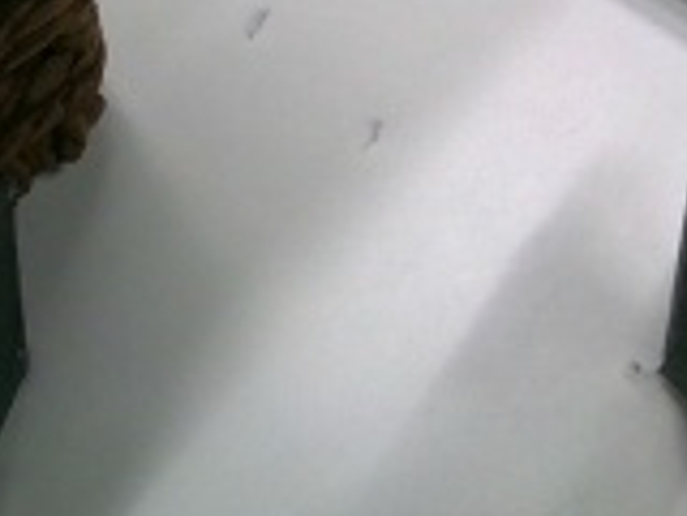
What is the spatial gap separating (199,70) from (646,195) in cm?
5.7

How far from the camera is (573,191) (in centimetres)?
11.4

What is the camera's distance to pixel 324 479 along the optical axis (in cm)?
9.7

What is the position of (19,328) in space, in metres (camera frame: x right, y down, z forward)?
(-0.034, 0.008, 0.097)

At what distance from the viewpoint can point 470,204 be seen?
0.112m

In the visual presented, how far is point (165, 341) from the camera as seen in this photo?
10.1cm

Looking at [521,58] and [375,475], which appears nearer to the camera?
[375,475]

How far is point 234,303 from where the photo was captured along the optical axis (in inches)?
4.09

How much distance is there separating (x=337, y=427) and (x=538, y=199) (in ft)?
0.121

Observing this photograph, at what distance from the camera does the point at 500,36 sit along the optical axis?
0.403 feet

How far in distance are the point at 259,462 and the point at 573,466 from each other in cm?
3.2

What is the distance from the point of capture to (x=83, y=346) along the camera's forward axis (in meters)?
0.100

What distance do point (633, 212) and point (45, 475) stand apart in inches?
2.86

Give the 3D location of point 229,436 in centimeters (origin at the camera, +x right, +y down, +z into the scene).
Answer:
(-1.2, 1.8, 9.8)

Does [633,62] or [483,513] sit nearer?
[483,513]

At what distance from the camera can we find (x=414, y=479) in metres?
0.098

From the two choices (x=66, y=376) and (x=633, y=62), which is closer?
(x=66, y=376)

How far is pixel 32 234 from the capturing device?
10.5cm

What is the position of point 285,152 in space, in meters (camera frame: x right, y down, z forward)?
(-0.007, -0.013, 0.112)
